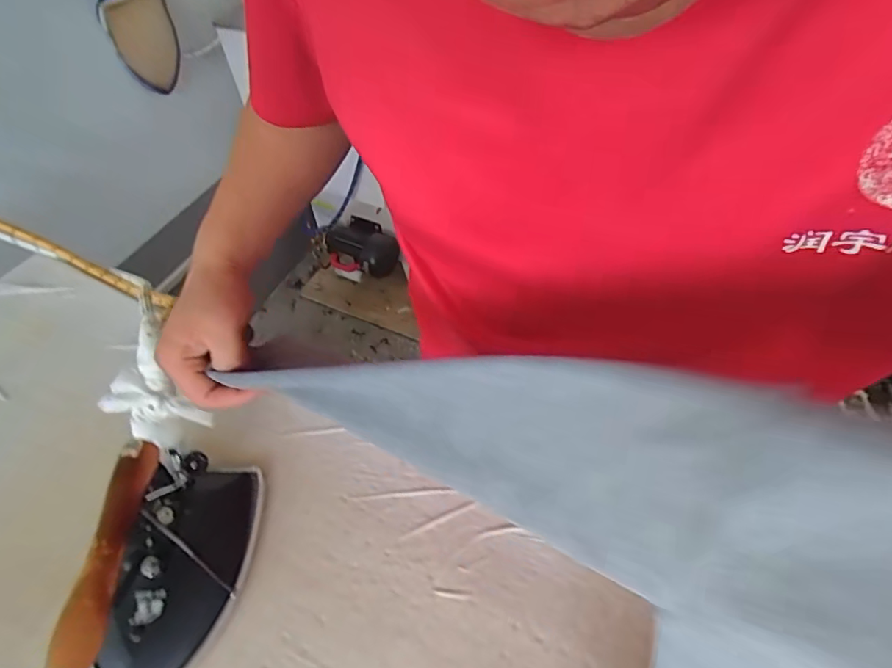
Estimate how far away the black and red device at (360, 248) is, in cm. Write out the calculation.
Edges: (329, 229), (397, 265)
Real size ≈ 21.4 cm
Size in the image = √((397 − 329)² + (265 − 229)²) = 77 px
Focal length ≈ 510 px
Depth = focal length × real size ÷ size in the image = 510 × 21.4 ÷ 77 = 141.7 cm
